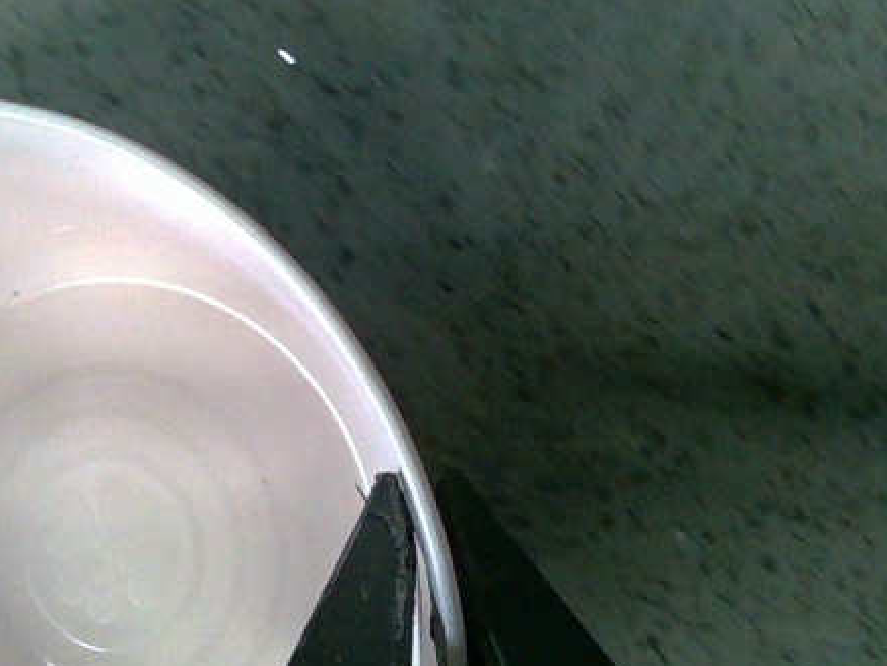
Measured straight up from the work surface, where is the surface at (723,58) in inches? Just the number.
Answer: 0.0
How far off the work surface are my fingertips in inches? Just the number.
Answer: 1.4
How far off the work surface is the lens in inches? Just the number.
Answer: 5.4
